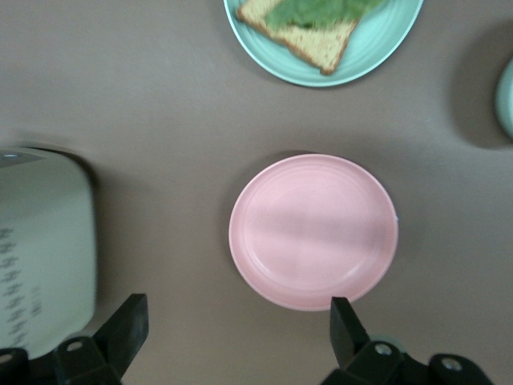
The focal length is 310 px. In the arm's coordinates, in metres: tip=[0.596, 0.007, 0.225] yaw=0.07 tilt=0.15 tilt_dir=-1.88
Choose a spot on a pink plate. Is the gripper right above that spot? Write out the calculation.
Pink plate: at (313, 231)
Going straight down, the gripper lands at: (260, 205)
Error right in the picture ≈ 0.066 m
Error up in the picture ≈ -0.036 m
Picture right, in the arm's axes = (cos(yaw), sin(yaw)) = (cos(0.07), sin(0.07)) = (0.998, 0.070)
Picture up, in the arm's axes = (-sin(yaw), cos(yaw)) = (-0.070, 0.998)
Move = error right × picture right + error up × picture up = 0.066 × (0.998, 0.070) + (-0.036) × (-0.070, 0.998) = (0.068, -0.031) m
New position = tip + move = (0.596, 0.007) + (0.068, -0.031) = (0.664, -0.024) m
Length of the move = √(0.068² + (-0.031)²) = 0.075 m
Lined up (within 0.02 m)? 0.075 ≥ 0.02, so no
